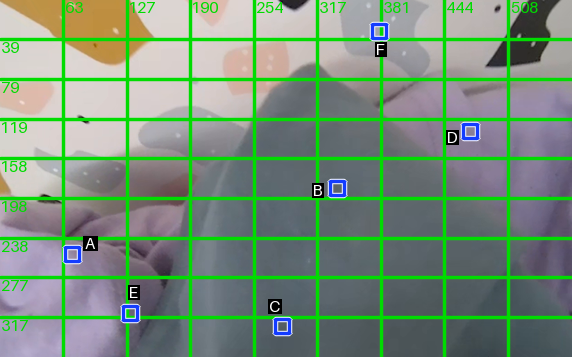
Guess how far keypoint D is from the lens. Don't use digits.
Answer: two hundred one millimetres
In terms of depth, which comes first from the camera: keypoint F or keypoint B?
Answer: keypoint B
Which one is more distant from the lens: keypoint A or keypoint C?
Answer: keypoint A
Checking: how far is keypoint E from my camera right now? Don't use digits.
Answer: one hundred fifty-four millimetres
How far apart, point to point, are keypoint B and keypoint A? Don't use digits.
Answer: eighty-six millimetres
